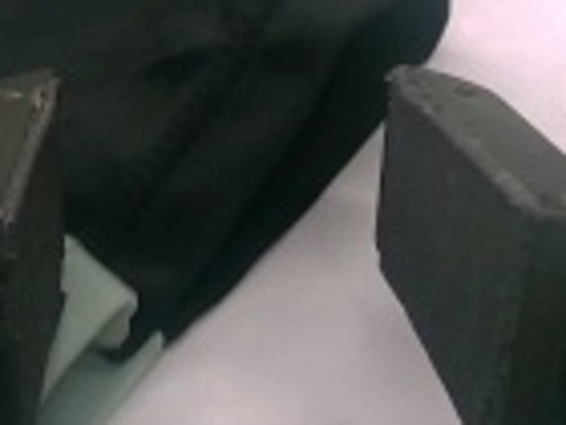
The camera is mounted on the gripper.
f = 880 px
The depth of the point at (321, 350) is 0.122 m.
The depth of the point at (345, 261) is 0.117 m.
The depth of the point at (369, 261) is 0.122 m.
